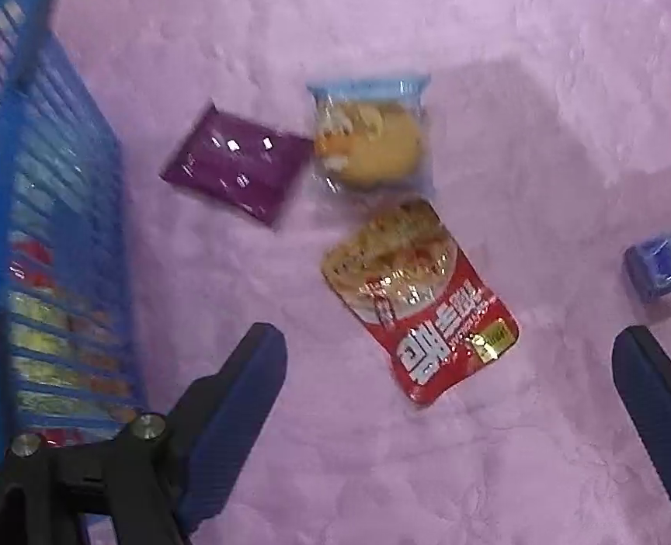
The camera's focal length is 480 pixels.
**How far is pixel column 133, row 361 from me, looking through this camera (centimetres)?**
22.9 centimetres

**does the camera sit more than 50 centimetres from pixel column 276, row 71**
no

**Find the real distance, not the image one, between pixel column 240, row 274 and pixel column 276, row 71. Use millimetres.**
124 millimetres

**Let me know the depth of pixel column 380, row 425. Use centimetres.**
21.0 centimetres

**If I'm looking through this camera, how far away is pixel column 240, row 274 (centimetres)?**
23.8 centimetres

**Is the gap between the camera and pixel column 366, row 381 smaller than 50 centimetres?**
yes

